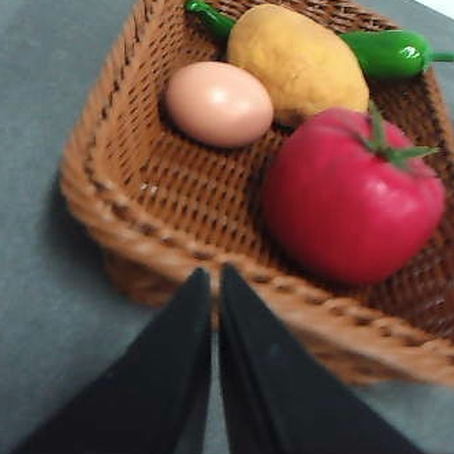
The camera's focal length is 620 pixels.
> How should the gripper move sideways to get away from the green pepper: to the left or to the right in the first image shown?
left
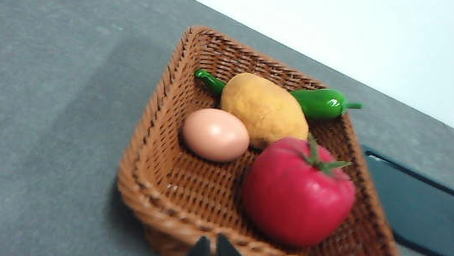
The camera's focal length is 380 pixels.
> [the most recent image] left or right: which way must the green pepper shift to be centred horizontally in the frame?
left
